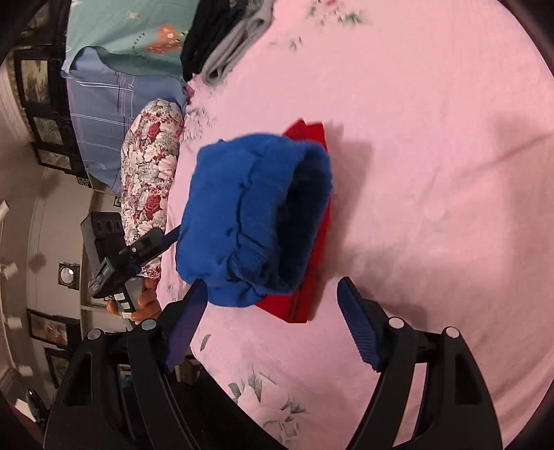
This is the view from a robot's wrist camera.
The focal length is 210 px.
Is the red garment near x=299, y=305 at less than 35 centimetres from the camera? yes
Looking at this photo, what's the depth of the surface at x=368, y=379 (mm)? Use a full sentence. The surface at x=368, y=379 is at a depth of 109 millimetres.
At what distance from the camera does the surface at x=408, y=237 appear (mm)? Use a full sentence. Relative to the camera, the surface at x=408, y=237 sits at a depth of 115 millimetres.
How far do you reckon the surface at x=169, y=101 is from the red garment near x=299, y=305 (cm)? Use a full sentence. A straight line from the surface at x=169, y=101 to the red garment near x=299, y=305 would be 83.6 centimetres long.
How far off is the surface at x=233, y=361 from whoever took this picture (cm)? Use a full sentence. From the lens, the surface at x=233, y=361 is about 22.8 centimetres away.
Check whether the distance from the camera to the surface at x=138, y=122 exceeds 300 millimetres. yes
